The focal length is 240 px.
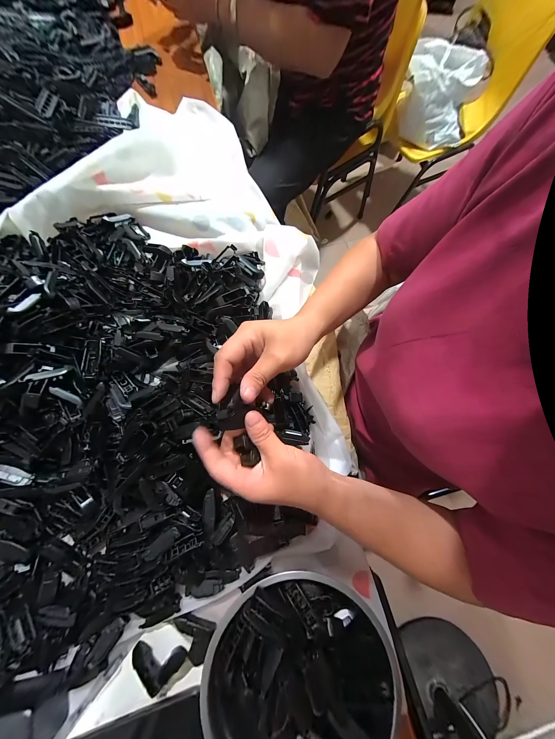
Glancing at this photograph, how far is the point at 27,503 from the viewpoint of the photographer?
1.007 feet

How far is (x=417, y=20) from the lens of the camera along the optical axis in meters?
0.597

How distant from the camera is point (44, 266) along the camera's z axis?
36.2 cm

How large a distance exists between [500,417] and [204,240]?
0.457m

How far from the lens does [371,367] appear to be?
0.980 ft

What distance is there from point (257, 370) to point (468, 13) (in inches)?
51.99

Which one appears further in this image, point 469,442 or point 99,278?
point 99,278

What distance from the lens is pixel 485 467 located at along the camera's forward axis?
0.613ft

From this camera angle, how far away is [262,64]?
0.544 m

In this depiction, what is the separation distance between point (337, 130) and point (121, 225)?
0.643 metres

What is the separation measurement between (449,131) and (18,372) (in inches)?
52.03

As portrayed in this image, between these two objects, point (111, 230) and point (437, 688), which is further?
point (437, 688)

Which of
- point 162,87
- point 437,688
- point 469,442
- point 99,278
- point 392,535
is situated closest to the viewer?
point 469,442

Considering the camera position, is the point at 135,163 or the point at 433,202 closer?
the point at 433,202

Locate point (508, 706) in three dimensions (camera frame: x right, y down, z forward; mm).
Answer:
(688, 1007, 705)

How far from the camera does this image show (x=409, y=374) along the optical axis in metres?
0.243

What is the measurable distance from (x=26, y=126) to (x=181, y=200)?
0.270 m

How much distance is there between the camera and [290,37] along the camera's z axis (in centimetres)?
48.4

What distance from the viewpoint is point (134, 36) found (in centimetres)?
58.7

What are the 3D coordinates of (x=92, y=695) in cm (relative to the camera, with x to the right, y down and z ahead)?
(-22.2, 39.1, 28.4)

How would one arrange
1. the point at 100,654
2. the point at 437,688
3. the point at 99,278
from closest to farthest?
1. the point at 100,654
2. the point at 99,278
3. the point at 437,688

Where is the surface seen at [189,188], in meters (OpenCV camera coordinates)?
(-0.157, -0.322, 0.421)

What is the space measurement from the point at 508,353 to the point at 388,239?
187 mm
